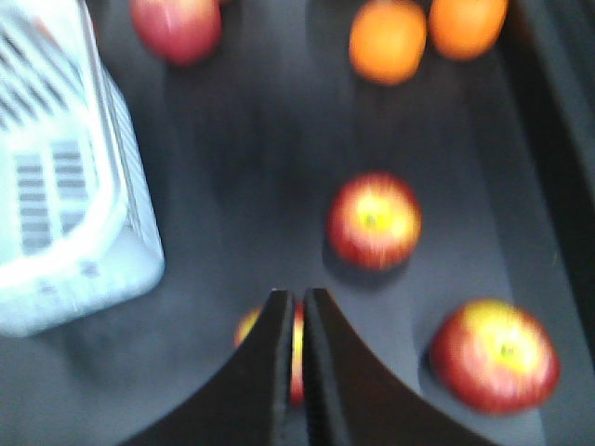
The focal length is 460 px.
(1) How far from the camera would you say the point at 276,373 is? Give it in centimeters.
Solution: 7.8 centimeters, roughly.
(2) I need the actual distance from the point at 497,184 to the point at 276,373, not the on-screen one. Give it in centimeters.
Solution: Estimated: 38.4 centimeters.
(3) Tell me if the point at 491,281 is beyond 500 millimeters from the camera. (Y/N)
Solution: N
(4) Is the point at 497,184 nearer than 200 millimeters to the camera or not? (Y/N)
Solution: N
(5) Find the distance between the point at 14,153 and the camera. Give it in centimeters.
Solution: Roughly 47.5 centimeters.
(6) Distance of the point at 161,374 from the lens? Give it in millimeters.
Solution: Looks like 380 millimeters.
